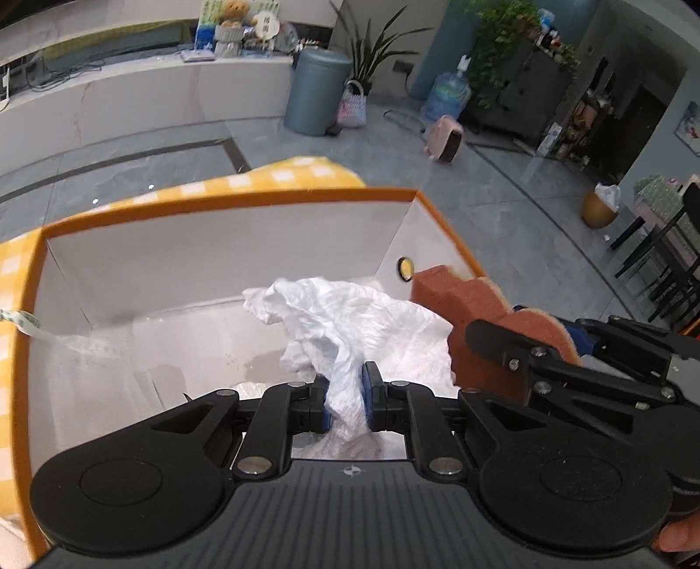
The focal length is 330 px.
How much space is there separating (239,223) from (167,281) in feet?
0.215

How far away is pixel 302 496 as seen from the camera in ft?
0.172

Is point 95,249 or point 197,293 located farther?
point 197,293

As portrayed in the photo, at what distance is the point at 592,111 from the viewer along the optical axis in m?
2.830

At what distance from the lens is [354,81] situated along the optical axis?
137.1 centimetres

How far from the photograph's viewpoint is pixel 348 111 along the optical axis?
4.679 feet

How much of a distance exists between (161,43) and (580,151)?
460.1 cm

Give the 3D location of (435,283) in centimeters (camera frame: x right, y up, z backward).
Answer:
(5.1, 0.5, -19.4)

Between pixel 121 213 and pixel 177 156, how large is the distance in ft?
3.719

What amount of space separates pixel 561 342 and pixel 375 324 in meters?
0.098

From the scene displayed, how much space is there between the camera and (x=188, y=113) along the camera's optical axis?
1.141 metres

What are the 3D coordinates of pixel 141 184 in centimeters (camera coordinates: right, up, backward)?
(-71.0, 36.0, -90.1)

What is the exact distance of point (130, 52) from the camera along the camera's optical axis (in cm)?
91.3

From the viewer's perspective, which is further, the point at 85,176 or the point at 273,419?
the point at 85,176

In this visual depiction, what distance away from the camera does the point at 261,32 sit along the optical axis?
1.108 m

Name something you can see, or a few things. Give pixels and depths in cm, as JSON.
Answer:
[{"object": "orange-rimmed box", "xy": [228, 204], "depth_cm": 18.2}]

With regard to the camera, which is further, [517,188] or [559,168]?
[559,168]

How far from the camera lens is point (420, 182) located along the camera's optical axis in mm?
1346
